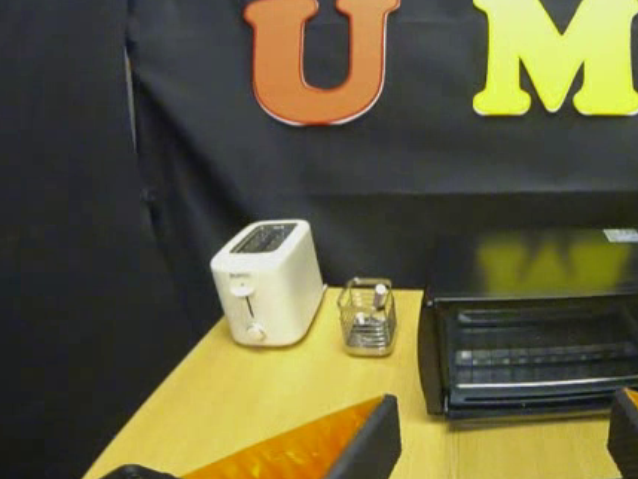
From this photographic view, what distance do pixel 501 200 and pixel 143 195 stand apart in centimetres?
71.7

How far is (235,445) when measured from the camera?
0.515 m

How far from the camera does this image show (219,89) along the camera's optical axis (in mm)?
898

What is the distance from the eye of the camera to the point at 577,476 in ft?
1.216

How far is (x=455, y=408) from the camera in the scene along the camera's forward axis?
48.8cm

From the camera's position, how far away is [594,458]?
0.384 m

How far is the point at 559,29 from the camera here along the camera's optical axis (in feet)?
2.383

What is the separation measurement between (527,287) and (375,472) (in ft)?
1.191

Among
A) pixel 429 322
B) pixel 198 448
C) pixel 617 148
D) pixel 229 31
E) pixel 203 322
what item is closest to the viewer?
pixel 429 322

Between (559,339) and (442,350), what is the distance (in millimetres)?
187

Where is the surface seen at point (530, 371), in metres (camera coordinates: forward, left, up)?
(0.493, -0.230, -0.179)

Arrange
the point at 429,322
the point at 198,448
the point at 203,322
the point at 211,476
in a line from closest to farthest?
the point at 211,476, the point at 429,322, the point at 198,448, the point at 203,322

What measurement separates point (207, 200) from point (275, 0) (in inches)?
18.47

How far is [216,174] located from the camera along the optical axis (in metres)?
0.950

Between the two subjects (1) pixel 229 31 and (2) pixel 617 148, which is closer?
(2) pixel 617 148

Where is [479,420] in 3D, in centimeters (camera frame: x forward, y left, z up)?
(48.1, -16.1, -23.5)

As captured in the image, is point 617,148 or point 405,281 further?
point 405,281

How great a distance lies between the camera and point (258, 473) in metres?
0.107

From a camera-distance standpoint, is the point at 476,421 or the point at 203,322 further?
the point at 203,322

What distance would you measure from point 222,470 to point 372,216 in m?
0.834

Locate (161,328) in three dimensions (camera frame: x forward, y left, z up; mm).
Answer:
(989, 360, -214)

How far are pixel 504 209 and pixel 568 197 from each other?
127mm

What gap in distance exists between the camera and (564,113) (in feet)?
2.542
